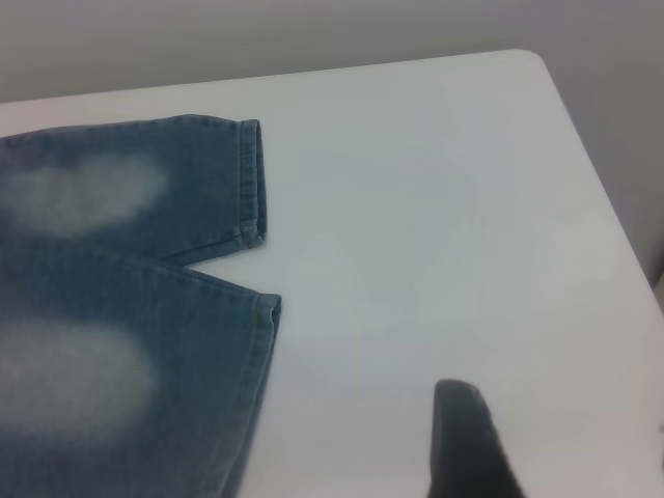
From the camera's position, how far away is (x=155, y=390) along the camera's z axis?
1.577 ft

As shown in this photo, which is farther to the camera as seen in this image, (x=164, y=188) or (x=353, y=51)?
(x=353, y=51)

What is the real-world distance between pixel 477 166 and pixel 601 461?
0.298 metres

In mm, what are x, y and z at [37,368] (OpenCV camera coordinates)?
(-224, 88, 494)

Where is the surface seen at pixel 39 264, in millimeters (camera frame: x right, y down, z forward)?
(-250, 8, 556)

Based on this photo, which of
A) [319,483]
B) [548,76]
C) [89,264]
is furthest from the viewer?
[548,76]

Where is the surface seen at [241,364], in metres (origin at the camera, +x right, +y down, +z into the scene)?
(-0.066, 0.085, 0.491)

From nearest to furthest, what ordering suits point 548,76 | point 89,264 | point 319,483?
point 319,483, point 89,264, point 548,76

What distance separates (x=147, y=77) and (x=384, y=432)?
55.2cm

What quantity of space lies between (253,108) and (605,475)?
49.7cm

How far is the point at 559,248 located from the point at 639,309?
3.17 inches

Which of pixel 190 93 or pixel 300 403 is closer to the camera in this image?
pixel 300 403

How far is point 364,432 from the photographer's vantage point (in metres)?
0.454

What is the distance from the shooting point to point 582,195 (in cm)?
58.6

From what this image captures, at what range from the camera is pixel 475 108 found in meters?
0.678

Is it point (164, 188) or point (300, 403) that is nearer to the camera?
point (300, 403)

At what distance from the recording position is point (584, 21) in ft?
2.390

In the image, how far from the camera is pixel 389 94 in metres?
0.705

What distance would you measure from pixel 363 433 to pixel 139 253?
259 millimetres

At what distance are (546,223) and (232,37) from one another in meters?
0.425

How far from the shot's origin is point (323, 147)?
655 millimetres

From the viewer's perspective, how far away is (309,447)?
0.451 metres

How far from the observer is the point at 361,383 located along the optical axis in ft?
1.570
